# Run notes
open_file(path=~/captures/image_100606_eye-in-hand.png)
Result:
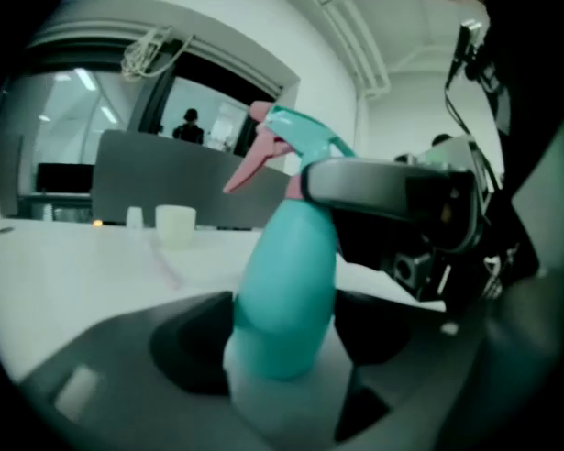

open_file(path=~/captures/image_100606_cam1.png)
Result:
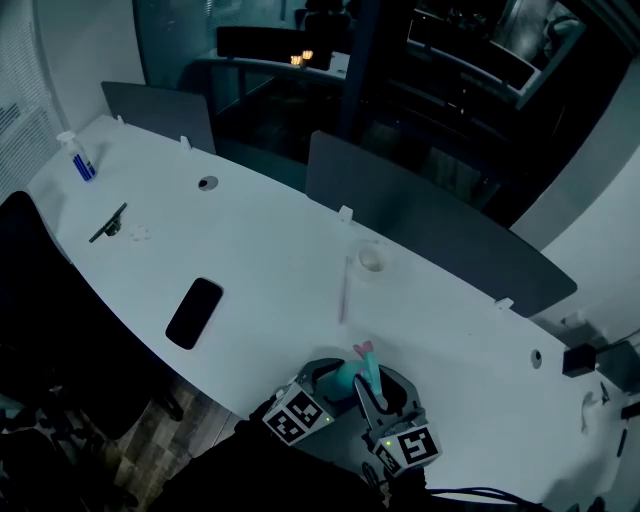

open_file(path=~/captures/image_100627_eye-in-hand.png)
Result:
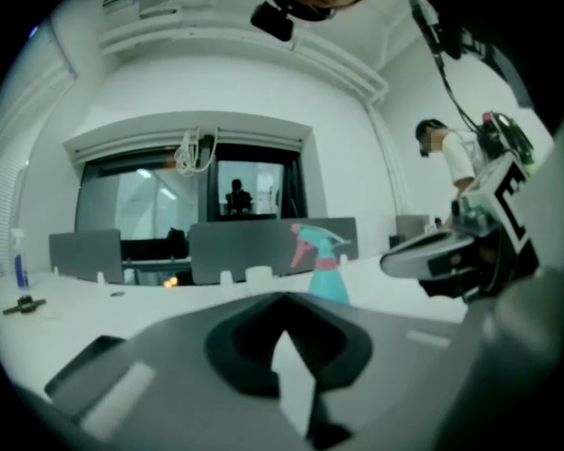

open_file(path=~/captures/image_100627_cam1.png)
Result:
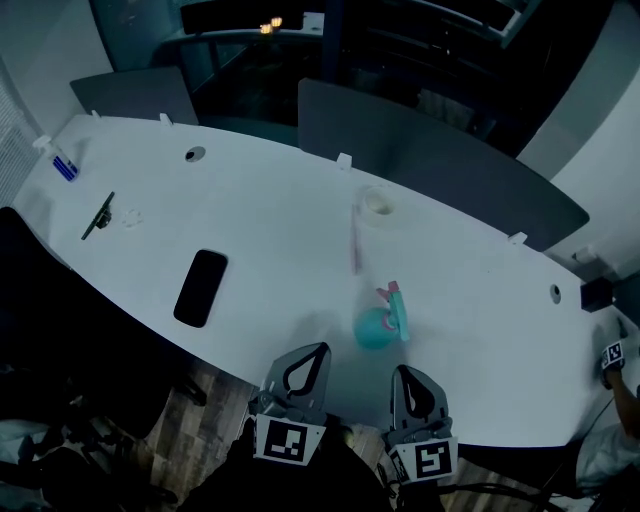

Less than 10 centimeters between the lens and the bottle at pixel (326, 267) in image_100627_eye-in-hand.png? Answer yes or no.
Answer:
No.
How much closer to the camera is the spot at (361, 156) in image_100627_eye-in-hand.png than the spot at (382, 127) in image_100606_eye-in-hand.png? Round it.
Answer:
22 centimeters.
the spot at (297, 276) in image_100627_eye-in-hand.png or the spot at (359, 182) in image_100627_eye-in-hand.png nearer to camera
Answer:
The spot at (297, 276) in image_100627_eye-in-hand.png.
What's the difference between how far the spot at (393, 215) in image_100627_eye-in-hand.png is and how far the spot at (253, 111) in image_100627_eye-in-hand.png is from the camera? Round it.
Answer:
About 45 centimeters.
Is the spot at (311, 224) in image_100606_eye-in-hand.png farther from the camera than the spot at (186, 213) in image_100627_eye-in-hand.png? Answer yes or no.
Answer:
No.
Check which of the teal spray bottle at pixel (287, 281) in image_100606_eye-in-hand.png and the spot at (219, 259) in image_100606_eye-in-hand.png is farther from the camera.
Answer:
The spot at (219, 259) in image_100606_eye-in-hand.png.
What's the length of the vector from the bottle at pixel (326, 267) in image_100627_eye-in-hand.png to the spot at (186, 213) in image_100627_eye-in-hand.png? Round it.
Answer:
About 143 centimeters.
